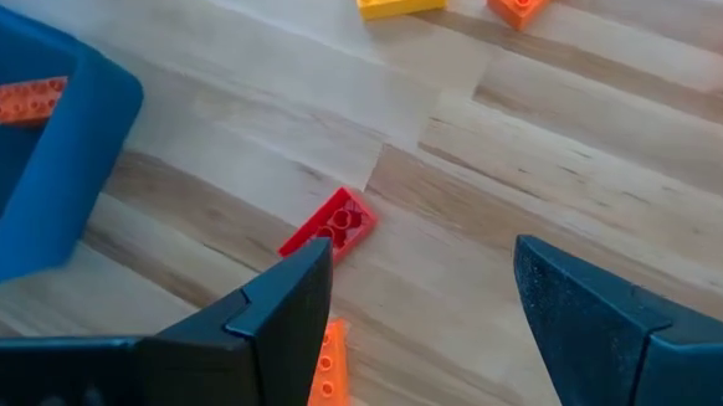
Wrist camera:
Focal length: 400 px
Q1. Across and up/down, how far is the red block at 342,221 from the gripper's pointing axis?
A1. The in-plane displacement from the gripper axis to the red block at 342,221 amounts to 1.8 inches to the left and 2.6 inches down.

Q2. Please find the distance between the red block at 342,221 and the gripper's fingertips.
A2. 6.8 inches from the fingertips.

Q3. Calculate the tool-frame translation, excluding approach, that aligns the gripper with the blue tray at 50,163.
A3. It's 9.6 inches to the left and 1.1 inches down in the gripper's frame.

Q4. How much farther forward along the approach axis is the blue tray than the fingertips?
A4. The blue tray is 6.5 inches ahead.

